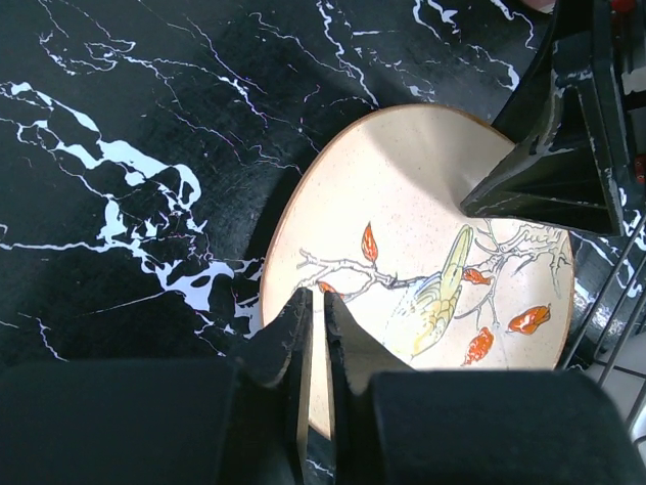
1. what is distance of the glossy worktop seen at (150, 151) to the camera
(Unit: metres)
It's 0.195 metres away.
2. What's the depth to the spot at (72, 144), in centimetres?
18.4 centimetres or so.
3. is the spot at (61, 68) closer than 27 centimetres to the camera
Yes.
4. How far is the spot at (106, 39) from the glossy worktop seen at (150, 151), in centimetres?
I get 5.5 centimetres.
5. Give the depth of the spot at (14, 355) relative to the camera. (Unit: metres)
Estimated at 0.176 metres.
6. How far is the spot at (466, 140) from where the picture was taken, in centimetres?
Maybe 23.1 centimetres.
